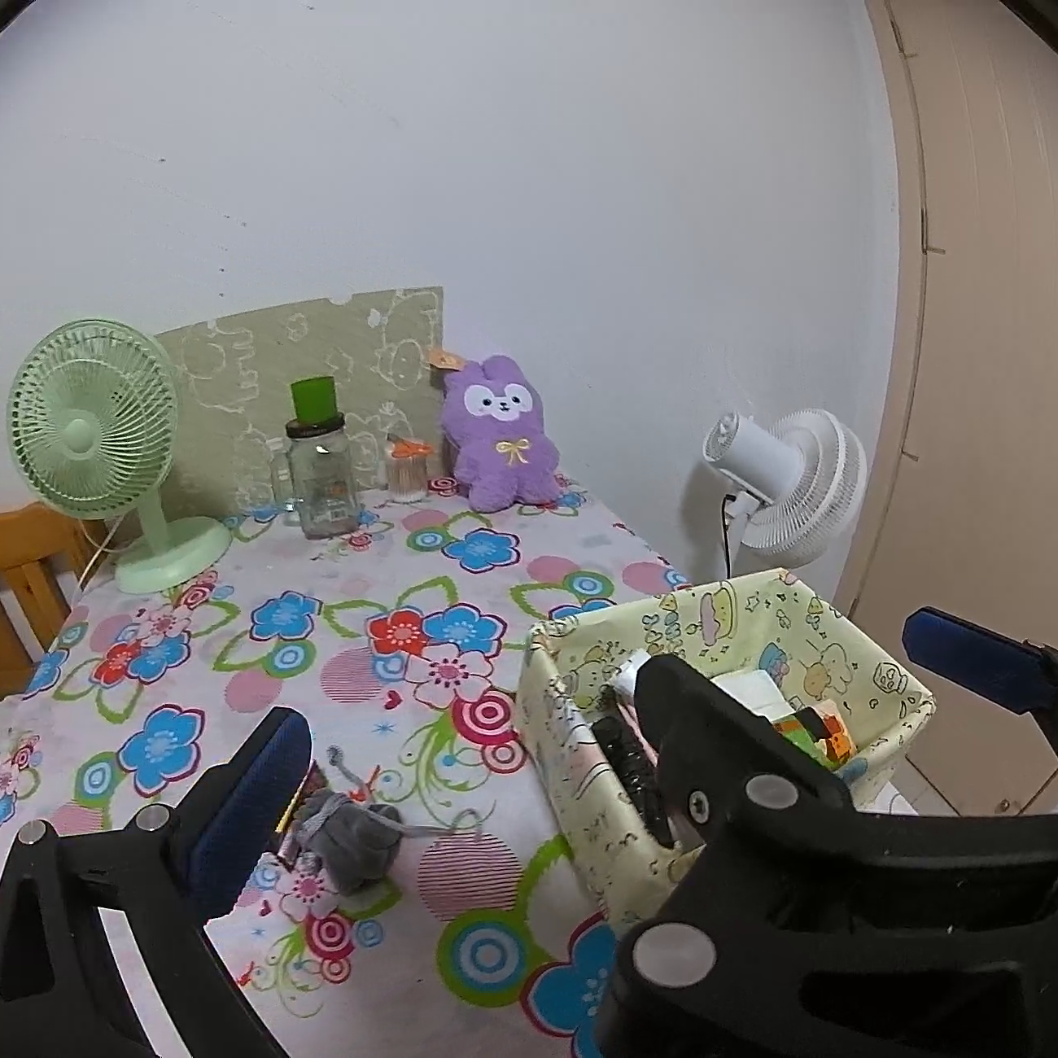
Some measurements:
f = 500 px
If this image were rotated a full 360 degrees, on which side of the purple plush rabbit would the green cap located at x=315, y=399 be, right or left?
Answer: left
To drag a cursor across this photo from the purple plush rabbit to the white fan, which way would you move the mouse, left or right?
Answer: right
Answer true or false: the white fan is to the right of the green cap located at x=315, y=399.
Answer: true
